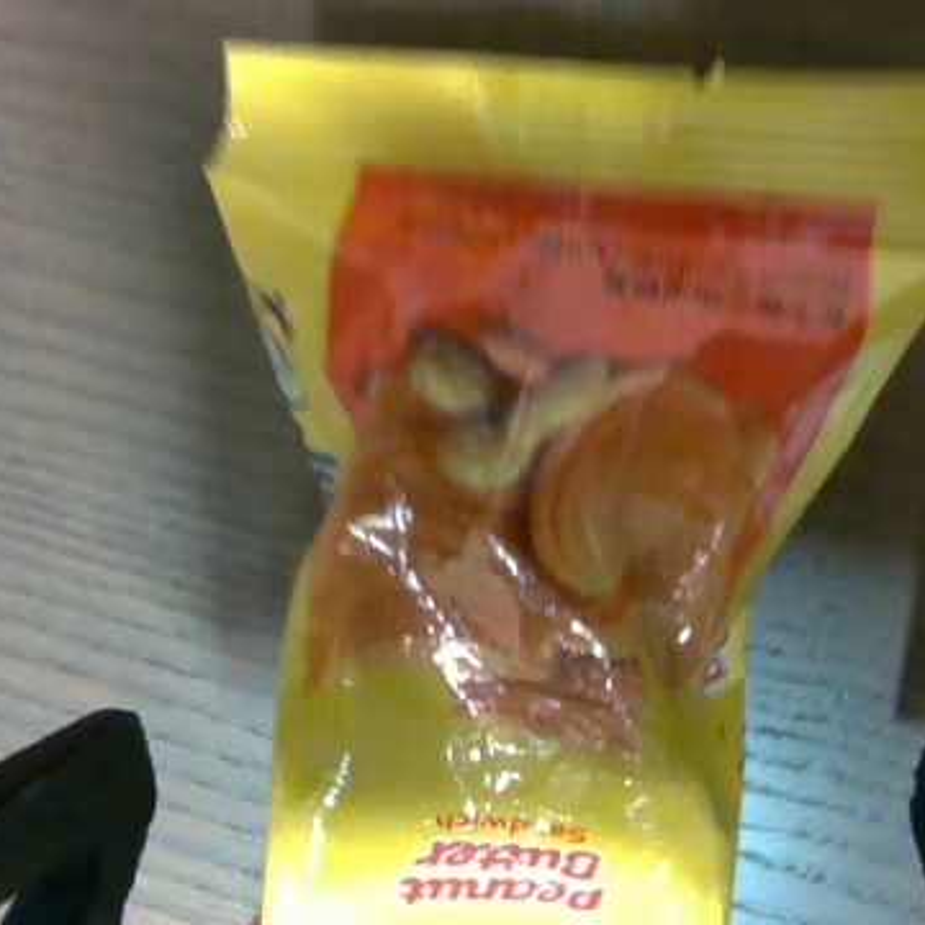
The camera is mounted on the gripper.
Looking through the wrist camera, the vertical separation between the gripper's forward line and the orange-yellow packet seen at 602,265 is 56 mm up.
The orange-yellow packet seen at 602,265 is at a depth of 71 mm.
